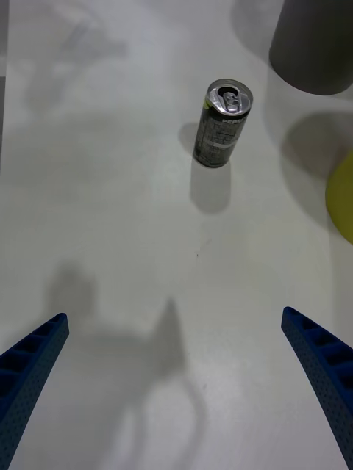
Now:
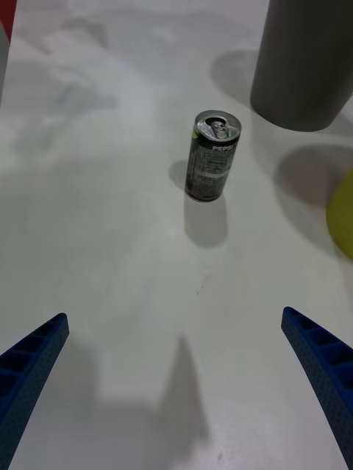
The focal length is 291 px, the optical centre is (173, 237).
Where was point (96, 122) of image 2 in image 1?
[107, 74]
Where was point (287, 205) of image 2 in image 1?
[290, 176]
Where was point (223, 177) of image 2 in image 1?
[231, 147]
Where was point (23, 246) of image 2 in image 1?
[41, 203]
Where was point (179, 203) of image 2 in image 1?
[187, 167]
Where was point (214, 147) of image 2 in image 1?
[224, 120]
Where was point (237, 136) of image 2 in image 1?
[247, 111]
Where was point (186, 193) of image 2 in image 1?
[194, 158]
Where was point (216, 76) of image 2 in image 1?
[236, 21]
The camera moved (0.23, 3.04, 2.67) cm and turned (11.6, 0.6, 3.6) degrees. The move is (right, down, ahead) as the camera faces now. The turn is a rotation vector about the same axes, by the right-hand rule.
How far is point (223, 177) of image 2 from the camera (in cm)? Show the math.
In image 1: (231, 147)
Lens distortion: small
Corrected for the turn = (231, 147) rotated by (-11.6, -0.6, -3.6) degrees = (222, 205)
Disparity in y = 205 - 177 = 28 px
Pixels from centre = 205 - 237 = -32 px
Depth = (focal length × move down - pixels from centre × move ahead) / disparity = (291 × 3.04 - (-32) × 2.67) / 28 = (884.64 - (-85.44)) / 28 = 970.08 / 28 = 34.6 cm
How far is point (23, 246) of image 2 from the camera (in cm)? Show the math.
In image 1: (41, 203)
Lens distortion: small
Corrected for the turn = (41, 203) rotated by (-11.6, -0.6, -3.6) degrees = (37, 271)
Disparity in y = 271 - 246 = 25 px
Pixels from centre = 271 - 237 = 34 px
Depth = (focal length × move down - pixels from centre × move ahead) / disparity = (291 × 3.04 - 34 × 2.67) / 25 = (884.64 - 90.78) / 25 = 793.86 / 25 = 31.8 cm
